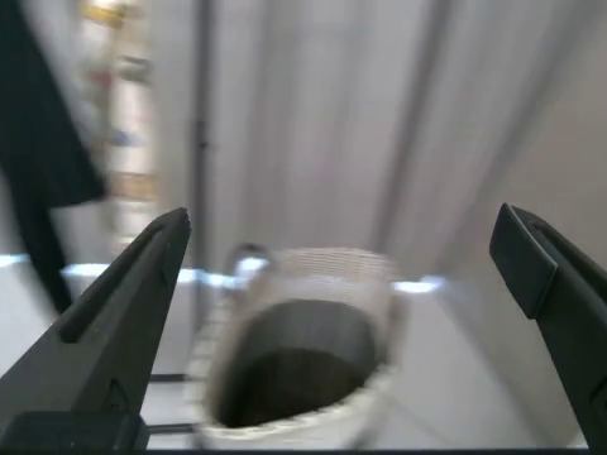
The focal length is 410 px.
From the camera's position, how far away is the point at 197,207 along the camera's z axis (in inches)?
49.94

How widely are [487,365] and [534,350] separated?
168 mm

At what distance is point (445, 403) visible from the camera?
3.787 feet

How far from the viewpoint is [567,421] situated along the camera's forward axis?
41.63 inches

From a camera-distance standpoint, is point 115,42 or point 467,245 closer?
point 115,42

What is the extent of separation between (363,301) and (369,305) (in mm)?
18

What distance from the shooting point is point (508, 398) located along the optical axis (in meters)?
1.204

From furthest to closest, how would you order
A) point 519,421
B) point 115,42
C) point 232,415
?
1. point 519,421
2. point 232,415
3. point 115,42

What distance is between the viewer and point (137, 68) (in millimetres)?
439

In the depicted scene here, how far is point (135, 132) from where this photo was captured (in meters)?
0.474

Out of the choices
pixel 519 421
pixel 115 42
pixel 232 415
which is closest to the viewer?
pixel 115 42

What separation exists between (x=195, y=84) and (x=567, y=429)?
1341 mm

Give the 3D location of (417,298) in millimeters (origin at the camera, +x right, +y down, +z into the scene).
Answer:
(417, 259, 1468)

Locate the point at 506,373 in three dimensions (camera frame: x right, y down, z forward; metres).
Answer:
(0.641, 0.461, 1.258)

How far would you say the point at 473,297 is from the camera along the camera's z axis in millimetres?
1417

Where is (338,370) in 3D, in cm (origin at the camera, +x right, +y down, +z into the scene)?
(9.1, 37.1, 104.7)

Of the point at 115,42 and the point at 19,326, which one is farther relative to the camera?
the point at 19,326

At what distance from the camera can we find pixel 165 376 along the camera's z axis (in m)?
1.084

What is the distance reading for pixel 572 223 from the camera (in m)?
1.099

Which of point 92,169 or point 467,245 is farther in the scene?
point 467,245

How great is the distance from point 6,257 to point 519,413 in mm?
1633

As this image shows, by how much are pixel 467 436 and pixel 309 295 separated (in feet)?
1.981

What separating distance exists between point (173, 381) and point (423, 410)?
0.688 m
